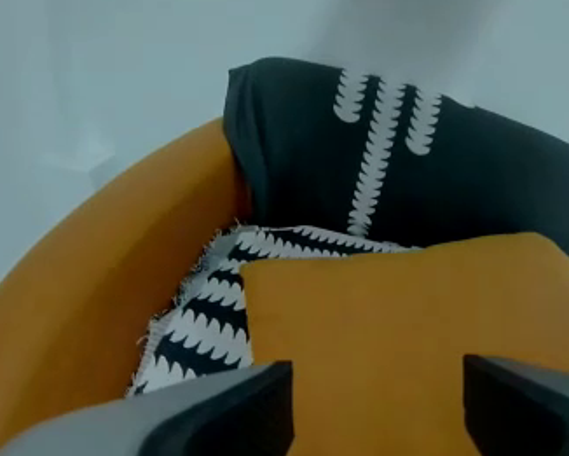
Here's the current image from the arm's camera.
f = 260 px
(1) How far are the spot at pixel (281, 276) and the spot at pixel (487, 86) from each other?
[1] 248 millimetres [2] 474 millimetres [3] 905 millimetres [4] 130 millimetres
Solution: 2
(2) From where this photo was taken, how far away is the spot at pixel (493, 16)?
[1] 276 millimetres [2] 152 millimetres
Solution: 1
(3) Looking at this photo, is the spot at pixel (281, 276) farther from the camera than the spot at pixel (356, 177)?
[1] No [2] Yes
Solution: 1
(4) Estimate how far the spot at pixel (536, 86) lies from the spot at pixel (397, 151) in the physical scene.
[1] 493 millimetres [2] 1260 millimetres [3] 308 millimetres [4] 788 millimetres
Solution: 3
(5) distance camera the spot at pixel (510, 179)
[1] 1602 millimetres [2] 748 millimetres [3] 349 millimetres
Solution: 3
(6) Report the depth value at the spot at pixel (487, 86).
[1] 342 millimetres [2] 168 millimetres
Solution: 1
